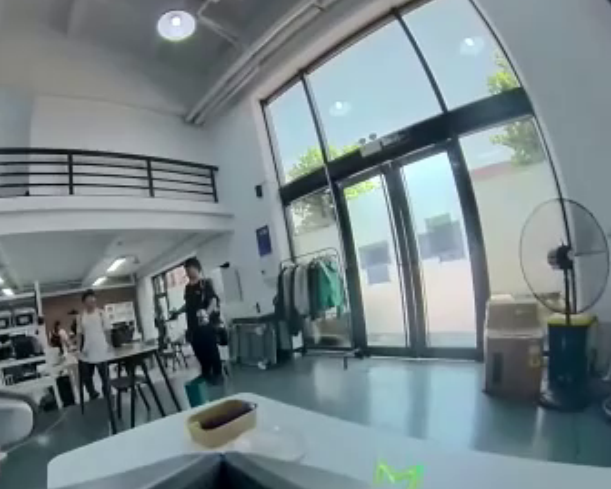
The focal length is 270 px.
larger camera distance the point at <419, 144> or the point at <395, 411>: The point at <419, 144>
